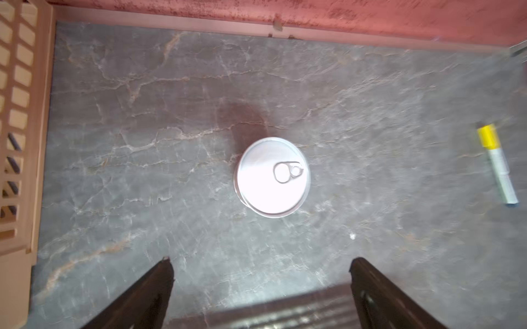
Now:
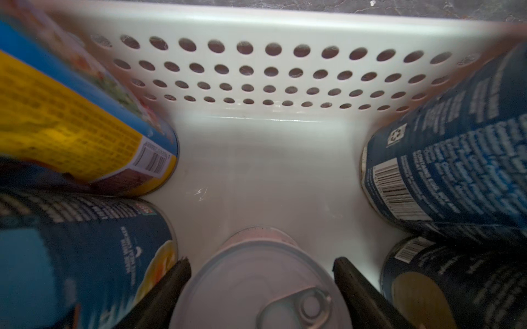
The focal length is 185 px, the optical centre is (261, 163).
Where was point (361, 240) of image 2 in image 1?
out of view
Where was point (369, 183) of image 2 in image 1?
out of view
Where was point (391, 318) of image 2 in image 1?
on the gripper
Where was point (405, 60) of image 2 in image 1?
out of view
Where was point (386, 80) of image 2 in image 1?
out of view
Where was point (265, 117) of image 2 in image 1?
out of view
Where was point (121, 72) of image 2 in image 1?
out of view
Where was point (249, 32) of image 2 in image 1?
out of view
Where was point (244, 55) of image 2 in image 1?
out of view
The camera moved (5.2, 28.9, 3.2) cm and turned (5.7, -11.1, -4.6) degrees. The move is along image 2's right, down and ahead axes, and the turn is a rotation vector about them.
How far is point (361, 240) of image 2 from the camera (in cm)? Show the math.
Match in image 1: out of view, so can't triangulate
Depth by eye ~ 14.1 cm
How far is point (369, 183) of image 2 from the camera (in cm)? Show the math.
Match in image 1: out of view, so can't triangulate
Depth by eye ~ 13.8 cm
